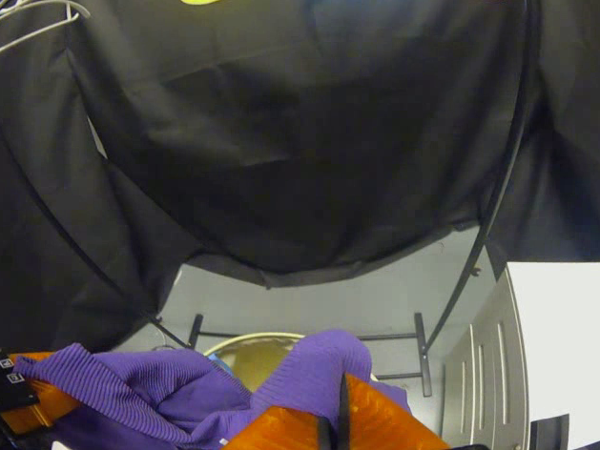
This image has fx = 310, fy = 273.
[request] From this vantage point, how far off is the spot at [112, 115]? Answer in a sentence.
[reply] The spot at [112, 115] lies at roughly 821 millimeters from the camera.
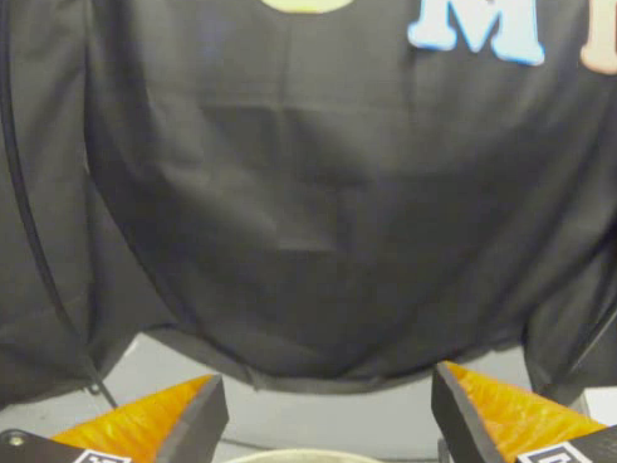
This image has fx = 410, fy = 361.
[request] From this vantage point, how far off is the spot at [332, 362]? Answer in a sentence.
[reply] The spot at [332, 362] lies at roughly 1203 millimeters from the camera.
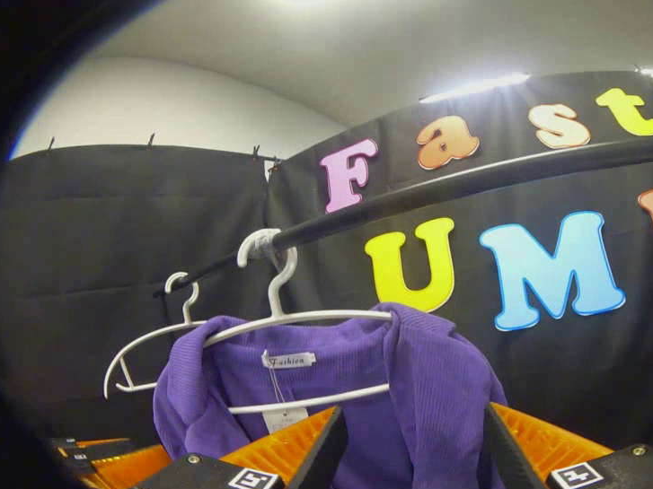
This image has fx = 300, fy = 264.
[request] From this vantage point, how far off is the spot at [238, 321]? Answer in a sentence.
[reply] The spot at [238, 321] lies at roughly 281 millimeters from the camera.
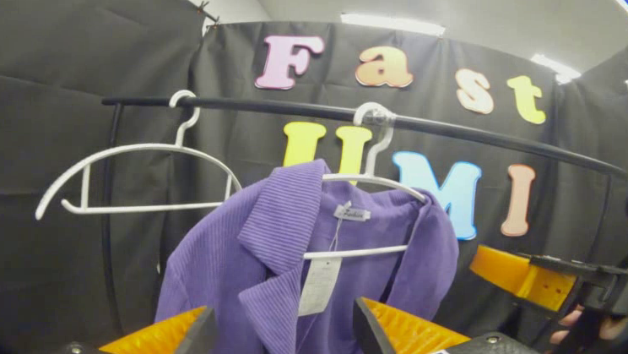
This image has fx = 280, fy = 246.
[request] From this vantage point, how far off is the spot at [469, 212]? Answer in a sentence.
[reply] The spot at [469, 212] lies at roughly 788 millimeters from the camera.
